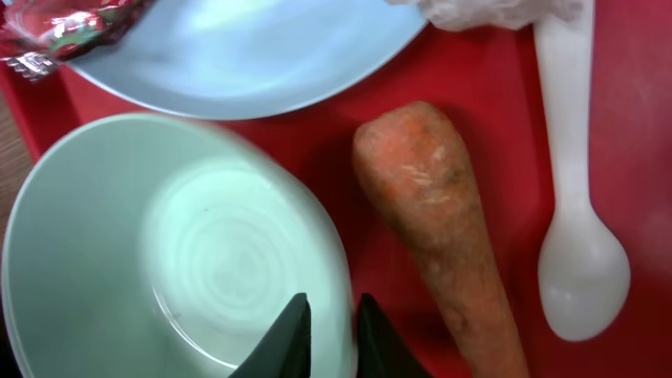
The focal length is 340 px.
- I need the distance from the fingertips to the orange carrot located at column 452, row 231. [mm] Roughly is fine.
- 45 mm
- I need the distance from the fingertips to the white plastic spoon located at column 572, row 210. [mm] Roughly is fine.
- 102 mm
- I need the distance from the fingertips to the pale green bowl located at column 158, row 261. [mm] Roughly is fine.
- 83 mm
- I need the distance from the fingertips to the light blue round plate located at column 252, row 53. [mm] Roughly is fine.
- 101 mm
